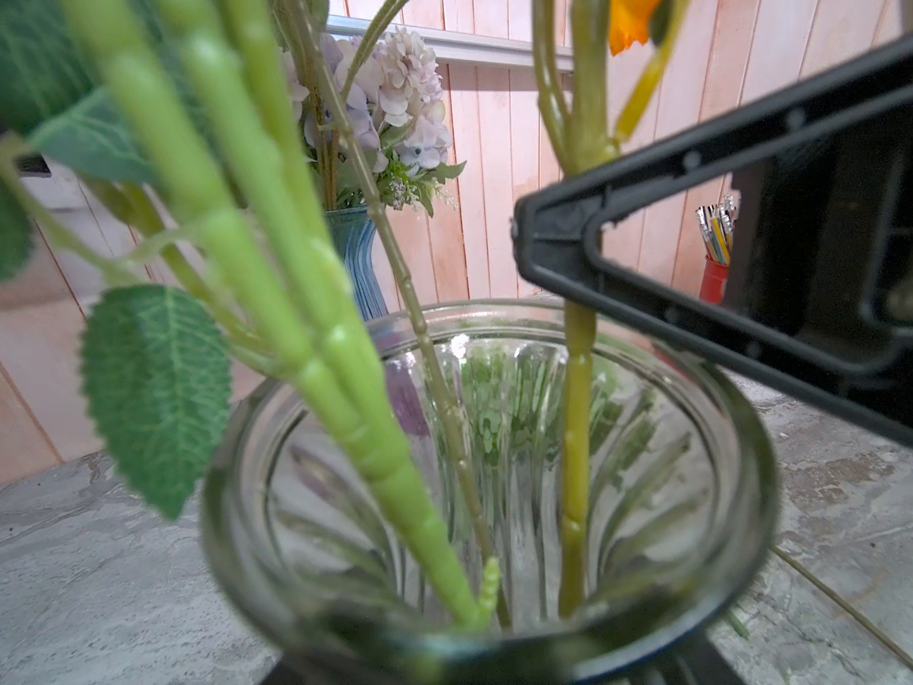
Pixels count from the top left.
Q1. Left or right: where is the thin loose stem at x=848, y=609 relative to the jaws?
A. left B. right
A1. B

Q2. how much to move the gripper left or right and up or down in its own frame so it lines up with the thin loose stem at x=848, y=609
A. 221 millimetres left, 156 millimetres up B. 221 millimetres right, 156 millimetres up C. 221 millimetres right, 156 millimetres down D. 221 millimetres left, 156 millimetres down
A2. C

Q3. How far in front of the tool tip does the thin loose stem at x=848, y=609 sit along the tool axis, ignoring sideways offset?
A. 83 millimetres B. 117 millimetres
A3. A

